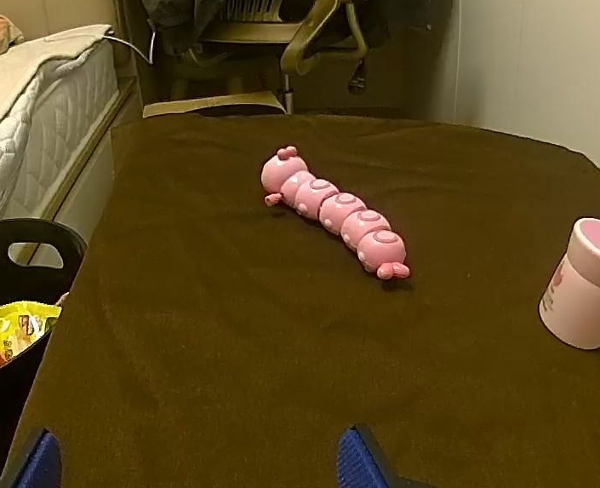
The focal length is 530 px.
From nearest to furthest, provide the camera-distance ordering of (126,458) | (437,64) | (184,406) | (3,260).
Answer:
1. (126,458)
2. (184,406)
3. (3,260)
4. (437,64)

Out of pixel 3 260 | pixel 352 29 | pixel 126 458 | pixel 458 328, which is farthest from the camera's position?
pixel 352 29

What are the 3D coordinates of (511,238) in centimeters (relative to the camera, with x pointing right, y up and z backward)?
(17.0, 0.8, -39.9)

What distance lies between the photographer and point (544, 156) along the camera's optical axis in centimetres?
56.4

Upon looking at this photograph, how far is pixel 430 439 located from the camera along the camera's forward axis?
0.237 m

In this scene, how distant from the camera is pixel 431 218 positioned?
41.1 cm

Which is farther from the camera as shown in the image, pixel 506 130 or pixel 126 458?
pixel 506 130

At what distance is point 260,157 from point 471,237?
7.87 inches

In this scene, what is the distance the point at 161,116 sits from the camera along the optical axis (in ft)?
1.842

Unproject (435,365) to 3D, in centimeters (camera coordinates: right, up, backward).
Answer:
(7.6, -6.4, -27.8)

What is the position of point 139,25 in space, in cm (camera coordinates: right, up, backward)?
(-43.0, 63.6, -136.9)

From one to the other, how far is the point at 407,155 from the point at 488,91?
943 millimetres

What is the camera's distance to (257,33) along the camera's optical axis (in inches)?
46.43

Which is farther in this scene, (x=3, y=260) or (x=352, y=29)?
(x=352, y=29)

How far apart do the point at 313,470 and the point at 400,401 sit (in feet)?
0.203

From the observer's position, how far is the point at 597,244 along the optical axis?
11.08 inches

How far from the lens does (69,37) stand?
3.725ft

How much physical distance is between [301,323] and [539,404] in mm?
143

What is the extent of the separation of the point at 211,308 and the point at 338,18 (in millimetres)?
1055

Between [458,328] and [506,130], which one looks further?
[506,130]

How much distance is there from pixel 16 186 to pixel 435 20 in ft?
4.722

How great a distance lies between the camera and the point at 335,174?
0.459m

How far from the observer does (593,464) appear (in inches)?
8.92
